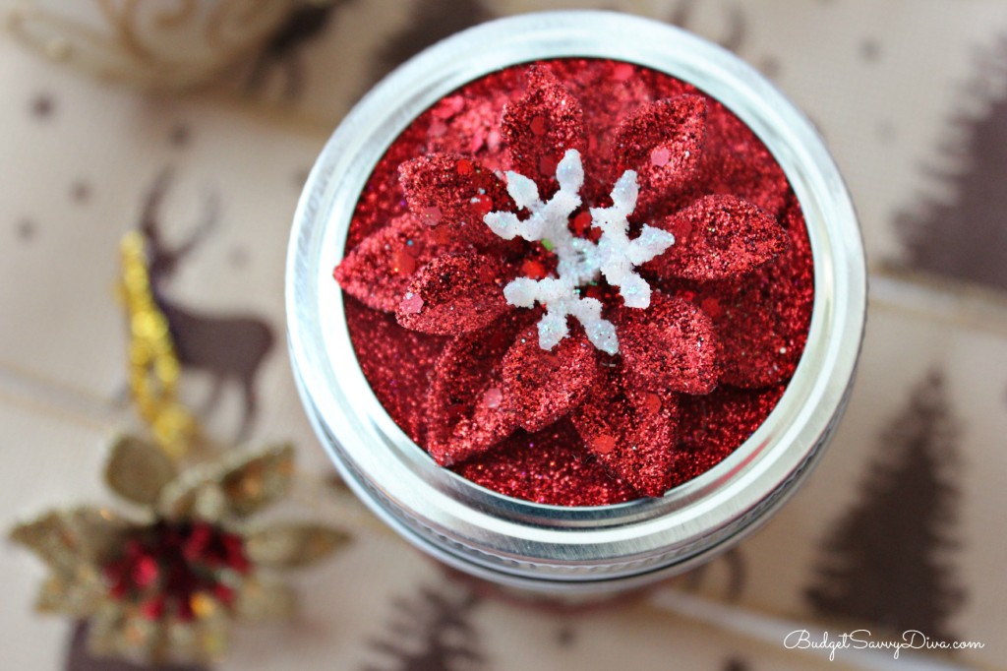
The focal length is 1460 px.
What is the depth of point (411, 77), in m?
0.198
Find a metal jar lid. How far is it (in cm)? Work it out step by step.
Location: (523, 522)
Endpoints: (556, 587), (584, 11)
Apparent size = sqrt((584 - 556)^2 + (587 - 11)^2) = 577 px
Actual size: about 7.5 cm
Distance = focal length * actual size / apparent size = 1460 * 7.5 / 577 = 19.0 cm
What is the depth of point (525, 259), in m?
0.183
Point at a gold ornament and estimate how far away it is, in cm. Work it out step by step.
Location: (174, 554)
Endpoints: (41, 587), (343, 533)
Apparent size = sqrt((343 - 41)^2 + (587 - 533)^2) = 307 px
Actual size: about 5.0 cm
Distance = focal length * actual size / apparent size = 1460 * 5.0 / 307 = 23.8 cm
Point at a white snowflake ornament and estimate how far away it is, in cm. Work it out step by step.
Location: (578, 252)
Endpoints: (556, 167), (609, 352)
Apparent size = sqrt((609 - 556)^2 + (352 - 167)^2) = 192 px
Actual size: about 2.3 cm
Distance = focal length * actual size / apparent size = 1460 * 2.3 / 192 = 17.5 cm
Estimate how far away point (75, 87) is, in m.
0.260
